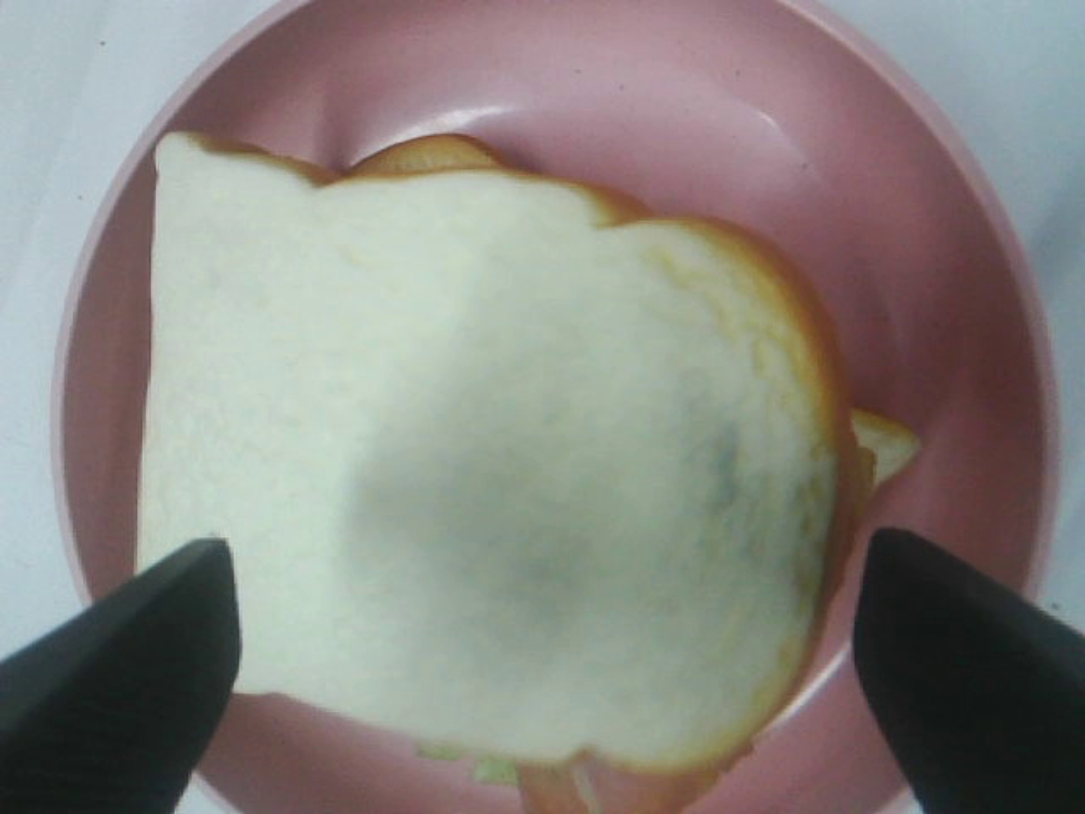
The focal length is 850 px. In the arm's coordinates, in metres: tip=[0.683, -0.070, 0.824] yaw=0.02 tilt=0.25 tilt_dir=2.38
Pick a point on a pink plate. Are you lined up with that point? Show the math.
Pink plate: at (755, 114)
Going straight down, the gripper lands at: (563, 540)
Gap right in the picture ≈ 0.032 m
Gap up in the picture ≈ 0.073 m
Picture right, in the arm's axes = (cos(yaw), sin(yaw)) = (cos(0.02), sin(0.02)) = (1.000, 0.020)
Picture up, in the arm's axes = (-sin(yaw), cos(yaw)) = (-0.020, 1.000)
Move = gap right × picture right + gap up × picture up = 0.032 × (1.000, 0.020) + 0.073 × (-0.020, 1.000) = (0.031, 0.074) m
Goal = tip + move = (0.683, -0.070) + (0.031, 0.074) = (0.714, 0.004) m
Length of the move = √(0.031² + 0.074²) = 0.080 m
Lined up (within 0.02 m)? 0.080 ≥ 0.02, so no
